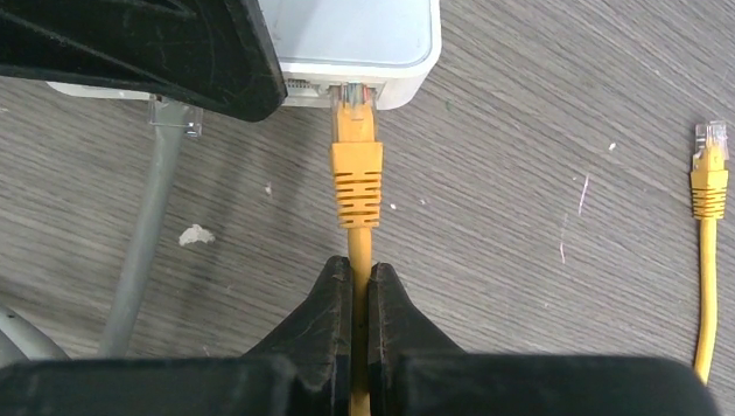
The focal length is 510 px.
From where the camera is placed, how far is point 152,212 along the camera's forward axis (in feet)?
0.506

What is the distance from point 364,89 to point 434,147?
6.2cm

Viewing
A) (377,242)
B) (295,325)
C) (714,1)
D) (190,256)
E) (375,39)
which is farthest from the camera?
(714,1)

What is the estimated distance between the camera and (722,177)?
0.736 feet

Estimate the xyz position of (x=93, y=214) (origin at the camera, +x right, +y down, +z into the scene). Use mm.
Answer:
(-82, 2, 151)

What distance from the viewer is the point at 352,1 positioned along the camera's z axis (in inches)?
4.98

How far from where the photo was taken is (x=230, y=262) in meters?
0.165

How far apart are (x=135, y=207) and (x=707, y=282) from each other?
24.6cm

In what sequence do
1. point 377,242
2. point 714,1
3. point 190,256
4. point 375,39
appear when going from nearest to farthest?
1. point 375,39
2. point 190,256
3. point 377,242
4. point 714,1

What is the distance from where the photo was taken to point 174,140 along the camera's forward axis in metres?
0.155

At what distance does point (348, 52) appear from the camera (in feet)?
0.410

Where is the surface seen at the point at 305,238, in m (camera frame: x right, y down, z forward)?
(-0.021, 0.011, 0.172)

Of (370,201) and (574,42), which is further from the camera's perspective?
(574,42)

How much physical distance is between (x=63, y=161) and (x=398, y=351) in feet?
0.400

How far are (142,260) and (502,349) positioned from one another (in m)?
0.137

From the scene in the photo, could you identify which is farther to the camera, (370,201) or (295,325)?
(370,201)

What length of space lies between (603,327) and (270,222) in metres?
0.150

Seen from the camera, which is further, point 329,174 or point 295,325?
point 329,174

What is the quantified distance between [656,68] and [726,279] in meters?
0.109

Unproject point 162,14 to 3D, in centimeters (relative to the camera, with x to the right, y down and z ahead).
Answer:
(-3.8, -3.6, 9.4)

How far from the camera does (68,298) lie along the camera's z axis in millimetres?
150

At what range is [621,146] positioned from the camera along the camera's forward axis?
0.706ft

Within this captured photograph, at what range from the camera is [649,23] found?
21.8 centimetres
